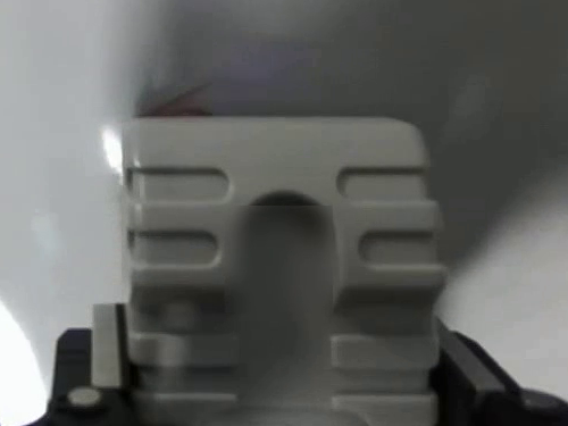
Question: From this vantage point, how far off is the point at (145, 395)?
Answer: 5 inches

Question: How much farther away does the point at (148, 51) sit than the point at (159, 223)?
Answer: 2 inches

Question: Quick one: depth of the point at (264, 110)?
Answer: 8 inches

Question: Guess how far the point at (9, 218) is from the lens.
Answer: 8 inches

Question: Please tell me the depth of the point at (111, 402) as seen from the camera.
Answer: 5 inches

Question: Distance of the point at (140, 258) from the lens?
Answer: 5 inches

